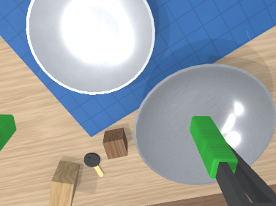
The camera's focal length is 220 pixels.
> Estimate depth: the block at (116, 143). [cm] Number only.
30.4
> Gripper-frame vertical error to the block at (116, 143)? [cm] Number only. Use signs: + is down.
14.4
